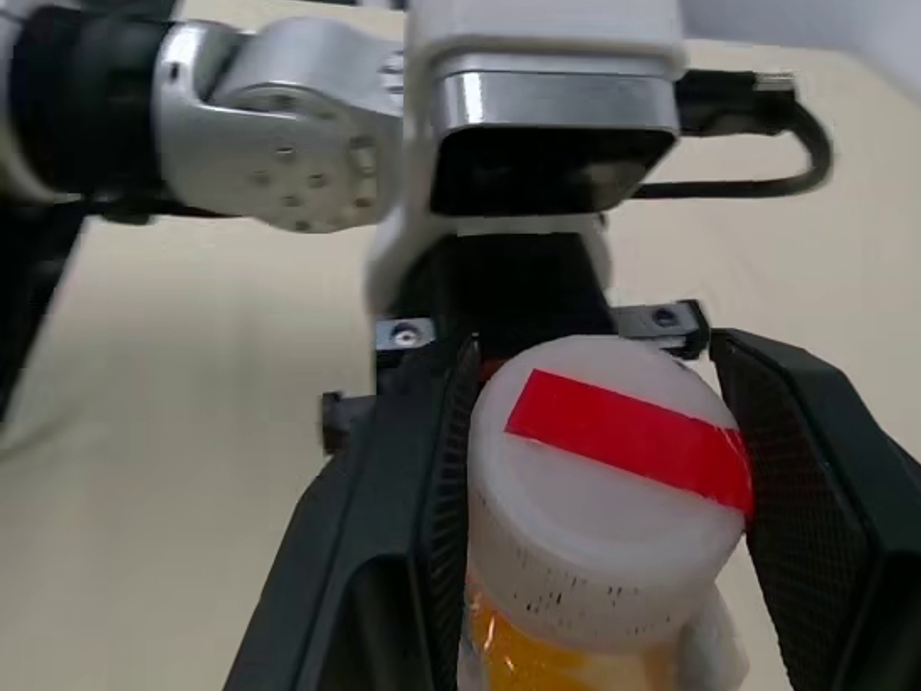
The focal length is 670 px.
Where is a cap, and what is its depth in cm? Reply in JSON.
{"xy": [609, 464], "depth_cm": 8.2}
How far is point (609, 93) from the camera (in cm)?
10.6
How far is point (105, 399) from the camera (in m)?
0.265
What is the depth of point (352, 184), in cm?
21.4
